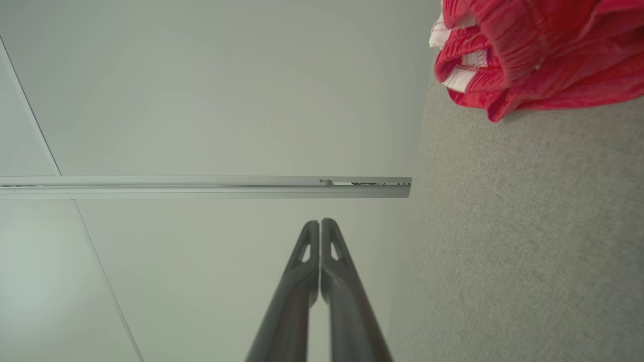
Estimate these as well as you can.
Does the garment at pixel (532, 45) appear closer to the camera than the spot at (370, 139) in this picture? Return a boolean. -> True
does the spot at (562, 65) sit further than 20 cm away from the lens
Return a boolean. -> False
